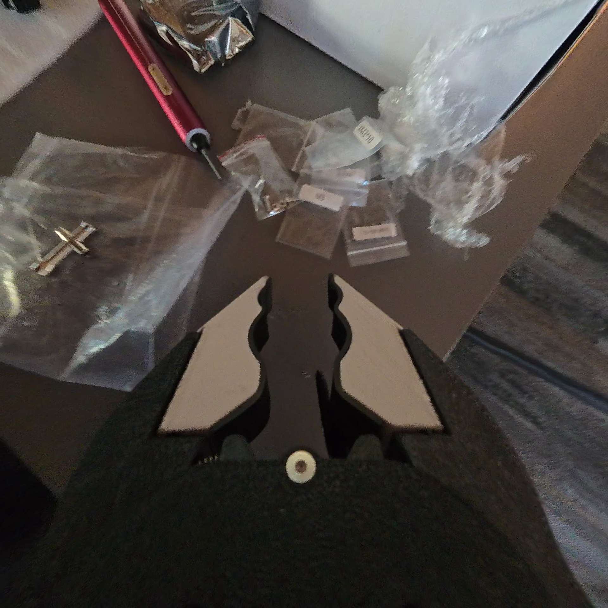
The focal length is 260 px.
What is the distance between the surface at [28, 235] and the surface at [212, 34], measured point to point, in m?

I'd say 0.200 m.

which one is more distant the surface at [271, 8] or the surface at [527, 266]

The surface at [527, 266] is further away.

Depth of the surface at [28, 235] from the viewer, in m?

0.186 m from the camera.

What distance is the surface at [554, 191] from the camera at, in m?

0.182 m or so.

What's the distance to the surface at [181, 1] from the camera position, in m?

0.192 m or so.

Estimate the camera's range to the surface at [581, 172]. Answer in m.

About 1.341 m from the camera.

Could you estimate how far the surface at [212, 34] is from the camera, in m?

I'd say 0.190 m.

